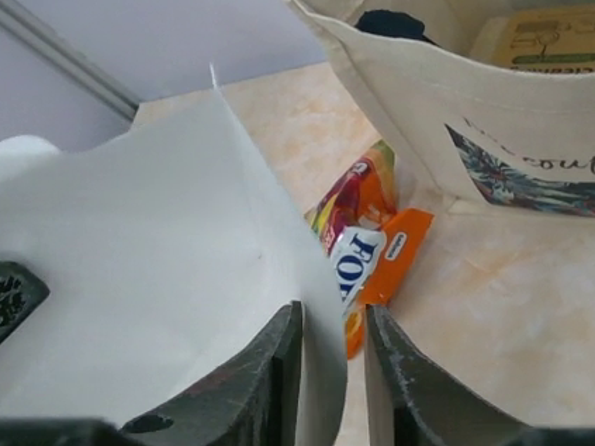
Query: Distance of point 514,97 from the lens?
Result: about 0.192 m
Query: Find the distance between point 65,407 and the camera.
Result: about 0.162 m
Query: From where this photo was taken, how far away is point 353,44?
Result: about 0.246 m
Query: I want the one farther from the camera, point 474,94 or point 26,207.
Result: point 474,94
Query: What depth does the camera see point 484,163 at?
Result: about 0.306 m
